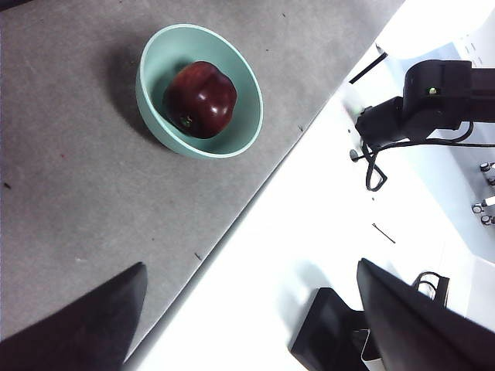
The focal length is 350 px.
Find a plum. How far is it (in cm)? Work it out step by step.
Pixel: (202, 100)
Opposite edges: (177, 128), (224, 74)
Span in pixels = √((224 − 177)² + (128 − 74)²) = 72 px
Real span ≈ 6.5 cm
Distance = focal length × real span ÷ span in pixels = 350 × 6.5 ÷ 72 = 31.6 cm
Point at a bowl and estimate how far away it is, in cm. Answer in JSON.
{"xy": [249, 108], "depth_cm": 34.8}
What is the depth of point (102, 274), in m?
0.273
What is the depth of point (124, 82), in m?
0.319
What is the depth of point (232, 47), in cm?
33.4
